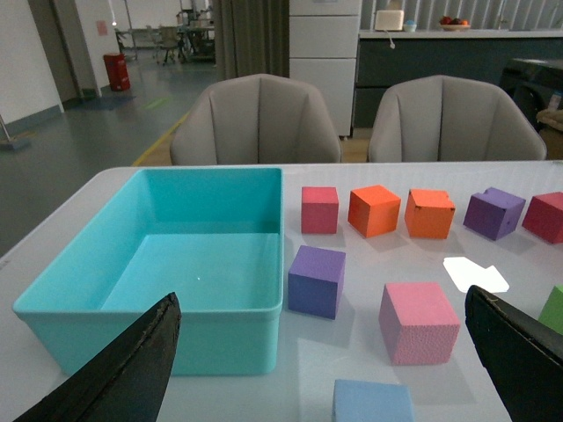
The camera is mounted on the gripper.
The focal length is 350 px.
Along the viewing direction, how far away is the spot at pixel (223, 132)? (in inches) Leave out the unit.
40.1
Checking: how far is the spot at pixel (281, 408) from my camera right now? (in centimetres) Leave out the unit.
32.9
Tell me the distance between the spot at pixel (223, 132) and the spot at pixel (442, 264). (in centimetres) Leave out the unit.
72.0
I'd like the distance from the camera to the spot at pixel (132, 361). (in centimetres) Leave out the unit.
7.4
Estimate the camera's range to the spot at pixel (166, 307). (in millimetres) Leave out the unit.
91
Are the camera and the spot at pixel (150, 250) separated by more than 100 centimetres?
No.
